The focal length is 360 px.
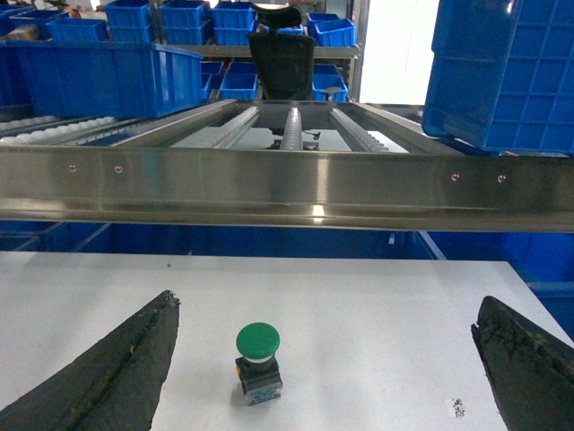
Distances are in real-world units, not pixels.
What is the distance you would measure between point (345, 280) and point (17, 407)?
46.6 cm

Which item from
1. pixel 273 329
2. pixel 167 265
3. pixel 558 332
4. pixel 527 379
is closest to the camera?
pixel 527 379

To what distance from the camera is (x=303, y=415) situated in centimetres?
33.2

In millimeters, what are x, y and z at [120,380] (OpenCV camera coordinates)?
(-34, 31, 71)

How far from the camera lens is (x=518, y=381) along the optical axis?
81 millimetres

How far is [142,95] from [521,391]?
3.287 feet

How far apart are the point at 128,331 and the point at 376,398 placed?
0.332 metres

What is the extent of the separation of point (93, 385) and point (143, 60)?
37.83 inches

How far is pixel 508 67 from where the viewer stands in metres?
0.366

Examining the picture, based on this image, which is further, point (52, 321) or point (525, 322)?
point (52, 321)

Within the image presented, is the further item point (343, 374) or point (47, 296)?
point (47, 296)

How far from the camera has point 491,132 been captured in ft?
1.310

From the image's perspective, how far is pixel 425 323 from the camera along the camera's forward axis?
44.3 cm

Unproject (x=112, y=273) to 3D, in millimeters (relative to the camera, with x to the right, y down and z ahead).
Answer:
(-253, 71, 504)

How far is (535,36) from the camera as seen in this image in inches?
13.81

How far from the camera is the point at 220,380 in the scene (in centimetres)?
36.2

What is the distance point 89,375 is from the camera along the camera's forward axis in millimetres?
68

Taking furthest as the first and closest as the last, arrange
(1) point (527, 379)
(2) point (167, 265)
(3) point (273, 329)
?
(2) point (167, 265), (3) point (273, 329), (1) point (527, 379)

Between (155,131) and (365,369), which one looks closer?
(365,369)

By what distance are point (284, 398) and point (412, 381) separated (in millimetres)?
134

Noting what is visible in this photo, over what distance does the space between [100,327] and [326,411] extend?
278mm

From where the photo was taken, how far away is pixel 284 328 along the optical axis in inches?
16.81

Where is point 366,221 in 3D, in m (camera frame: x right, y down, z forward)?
(0.094, -0.002, 0.458)
